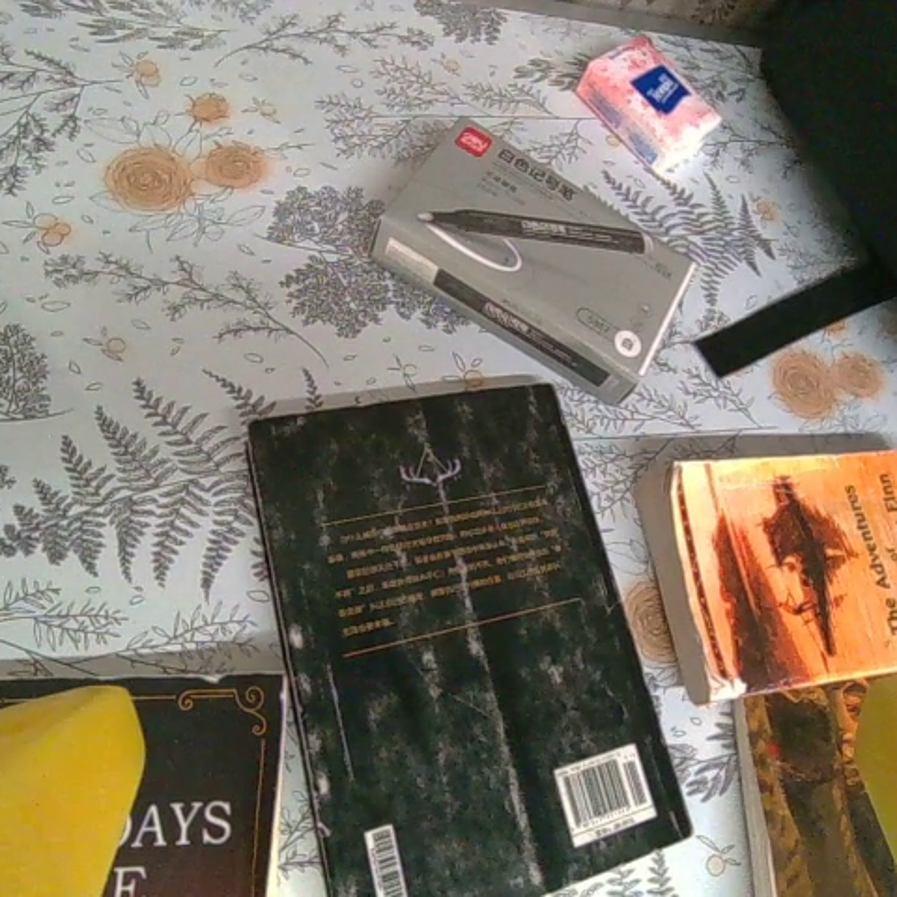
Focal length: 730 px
### If a line-scan sensor read this frame column by column starting from the right edge, which would it capture first, the black book at column 477, row 724 or the orange book at column 813, row 569?
The orange book

### If a cloth is pulled across the picture starting from the right edge, which gets covered first: the black book at column 477, row 724 or the orange book at column 813, row 569?
The orange book

### Turn the image upside down: which of the black book at column 477, row 724 or the orange book at column 813, row 569 would now appear lower?
The orange book

